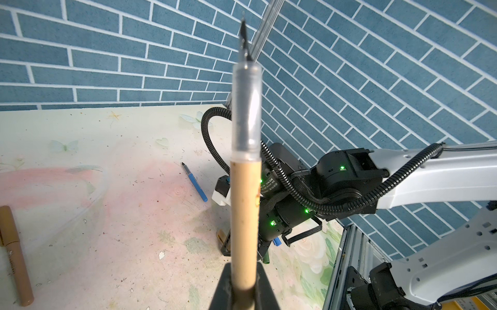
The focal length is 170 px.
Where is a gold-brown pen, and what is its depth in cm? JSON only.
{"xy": [246, 193], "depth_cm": 6.4}
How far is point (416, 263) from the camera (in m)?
0.32
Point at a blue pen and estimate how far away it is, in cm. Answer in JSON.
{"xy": [195, 182], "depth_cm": 44.1}
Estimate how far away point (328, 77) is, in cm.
60.1
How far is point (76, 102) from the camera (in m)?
0.42
